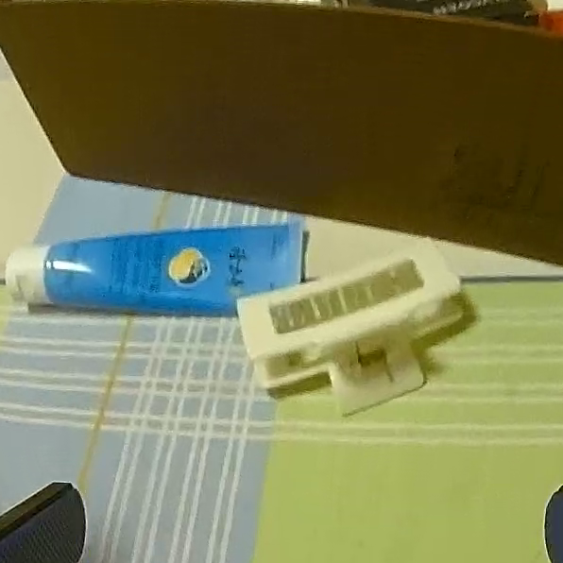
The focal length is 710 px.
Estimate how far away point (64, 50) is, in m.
0.286
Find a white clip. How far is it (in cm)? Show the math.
Position in the image: (351, 326)
Endpoints: (254, 369), (463, 303)
Apparent size = √((463 − 254)² + (369 − 303)²) = 219 px
Physical size ≈ 8.7 cm
Distance from the camera = focal length × physical size / apparent size = 710 × 8.7 / 219 = 28.2 cm
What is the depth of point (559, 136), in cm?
23.5
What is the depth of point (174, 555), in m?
0.251
